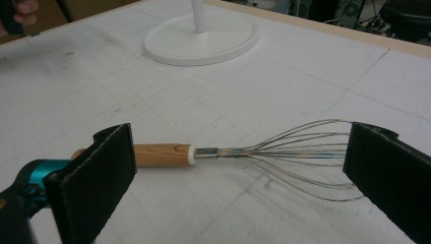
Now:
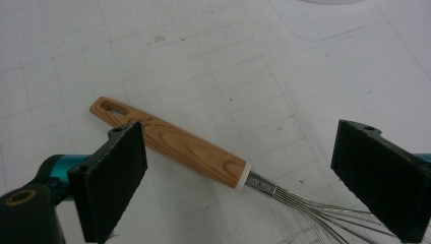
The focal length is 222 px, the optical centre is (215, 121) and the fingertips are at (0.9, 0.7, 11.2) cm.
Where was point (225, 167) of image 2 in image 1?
[175, 149]
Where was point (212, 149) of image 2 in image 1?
[165, 144]
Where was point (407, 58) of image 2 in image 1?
[281, 68]
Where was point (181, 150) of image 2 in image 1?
[143, 153]
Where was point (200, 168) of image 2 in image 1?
[159, 158]
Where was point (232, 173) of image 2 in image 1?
[181, 150]
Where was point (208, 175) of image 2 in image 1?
[167, 163]
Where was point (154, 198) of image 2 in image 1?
[131, 201]
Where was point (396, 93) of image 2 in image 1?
[284, 84]
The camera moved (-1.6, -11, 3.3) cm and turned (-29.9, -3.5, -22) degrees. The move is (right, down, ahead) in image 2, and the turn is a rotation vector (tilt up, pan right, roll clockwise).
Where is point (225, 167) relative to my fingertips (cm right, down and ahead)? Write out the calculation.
Match in image 1: (175, 149)
Lens distortion: small
Corrected for the turn = (175, 149) rotated by (29.9, 3.5, 22) degrees = (201, 15)
Disparity in y = 15 - 167 = -152 px
Pixels from centre = 15 - 121 = -106 px
Depth = (focal length · move down - pixels from centre · move ahead) / disparity = (222 · (-11) - (-106) · 3.3) / (-152) = (-2442 - (-349.8)) / (-152) = -2092.2 / (-152) = 13.8 cm
Right of the camera = (x - centre x) · depth / focal length = (225 - 215) · 13.8 / 222 = 0.6 cm
Down from the camera = (y - centre y) · depth / focal length = (167 - 121) · 13.8 / 222 = 2.9 cm
Offset = (right, down, depth) - fingertips = (0.6, 2.9, 13.8) - (0.9, 0.7, 11.2) = (-0.3, 2.2, 2.6) cm
Between the fingers? no
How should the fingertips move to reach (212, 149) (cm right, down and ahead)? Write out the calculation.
Match in image 1: (165, 144)
Lens distortion: small
Corrected for the turn = (165, 144) rotated by (29.9, 3.5, 22) degrees = (193, 5)
Disparity in y = 5 - 149 = -144 px
Pixels from centre = 5 - 121 = -116 px
Depth = (focal length · move down - pixels from centre · move ahead) / disparity = (222 · (-11) - (-116) · 3.3) / (-144) = (-2442 - (-382.8)) / (-144) = -2059.2 / (-144) = 14.3 cm
Right of the camera = (x - centre x) · depth / focal length = (212 - 215) · 14.3 / 222 = -0.2 cm
Down from the camera = (y - centre y) · depth / focal length = (149 - 121) · 14.3 / 222 = 1.8 cm
Offset = (right, down, depth) - fingertips = (-0.2, 1.8, 14.3) - (0.9, 0.7, 11.2) = (-1.1, 1.1, 3.1) cm
Between the fingers? no
